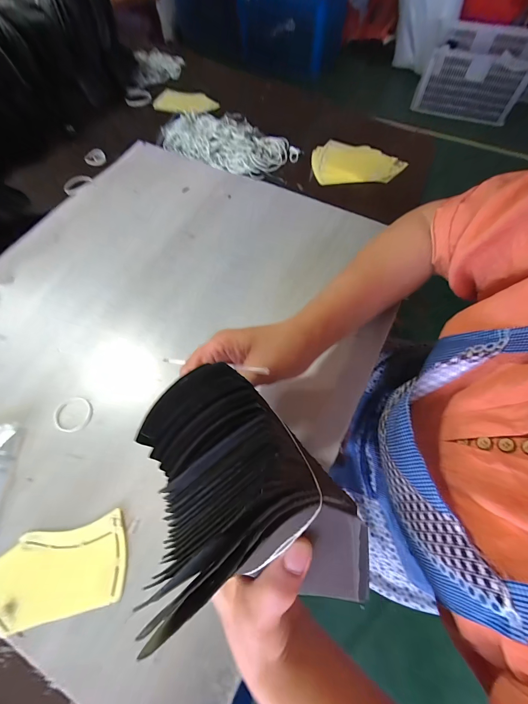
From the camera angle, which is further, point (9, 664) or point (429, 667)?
point (429, 667)

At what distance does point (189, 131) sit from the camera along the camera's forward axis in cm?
57.2

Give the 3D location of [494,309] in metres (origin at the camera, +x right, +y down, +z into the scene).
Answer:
(0.207, -0.038, 0.247)

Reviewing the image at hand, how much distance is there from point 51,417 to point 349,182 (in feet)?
1.872

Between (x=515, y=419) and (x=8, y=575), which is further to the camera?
(x=8, y=575)

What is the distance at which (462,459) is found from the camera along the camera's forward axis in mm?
231

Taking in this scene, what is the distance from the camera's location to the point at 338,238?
431 mm

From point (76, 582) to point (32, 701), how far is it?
0.271 feet

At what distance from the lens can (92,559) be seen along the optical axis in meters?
0.276

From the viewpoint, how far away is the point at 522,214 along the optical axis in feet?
0.712

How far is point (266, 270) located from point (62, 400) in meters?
0.310

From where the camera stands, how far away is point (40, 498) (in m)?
0.301

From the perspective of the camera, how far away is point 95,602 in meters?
0.261

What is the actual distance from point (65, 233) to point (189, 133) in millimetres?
324

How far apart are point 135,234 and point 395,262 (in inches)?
14.80

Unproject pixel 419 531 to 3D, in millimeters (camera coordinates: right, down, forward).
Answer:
(138, 158, 244)

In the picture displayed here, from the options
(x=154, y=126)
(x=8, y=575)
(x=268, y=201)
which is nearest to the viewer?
(x=8, y=575)

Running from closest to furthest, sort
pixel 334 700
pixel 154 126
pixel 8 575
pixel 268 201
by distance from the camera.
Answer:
pixel 334 700 < pixel 8 575 < pixel 268 201 < pixel 154 126

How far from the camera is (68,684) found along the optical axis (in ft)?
0.791

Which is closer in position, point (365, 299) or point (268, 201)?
point (365, 299)

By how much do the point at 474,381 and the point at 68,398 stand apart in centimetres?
44.0

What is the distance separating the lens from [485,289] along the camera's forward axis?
0.926 feet

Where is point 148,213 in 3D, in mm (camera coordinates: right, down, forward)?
(-188, -226, 464)
